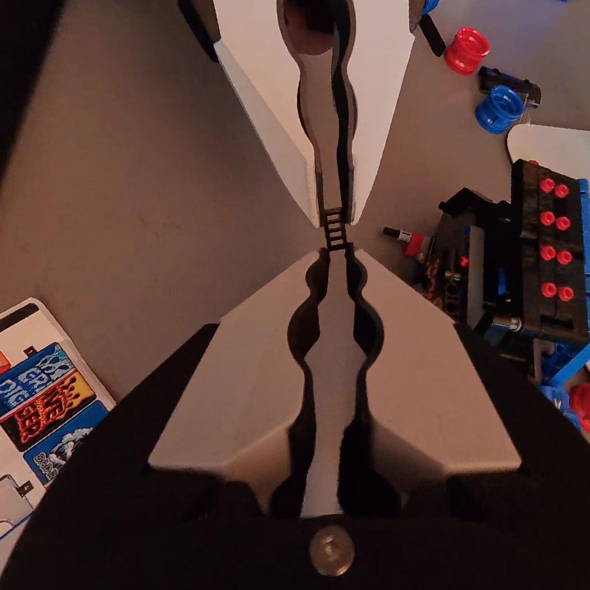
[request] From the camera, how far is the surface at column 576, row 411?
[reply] 21.8 cm
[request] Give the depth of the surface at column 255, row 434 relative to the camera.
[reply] 7.0 cm
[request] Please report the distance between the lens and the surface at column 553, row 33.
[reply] 36.0 cm
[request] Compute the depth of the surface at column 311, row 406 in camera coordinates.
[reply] 7.6 cm
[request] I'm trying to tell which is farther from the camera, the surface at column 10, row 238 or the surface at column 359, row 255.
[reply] The surface at column 10, row 238
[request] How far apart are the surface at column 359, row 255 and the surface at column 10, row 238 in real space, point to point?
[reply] 16.7 cm
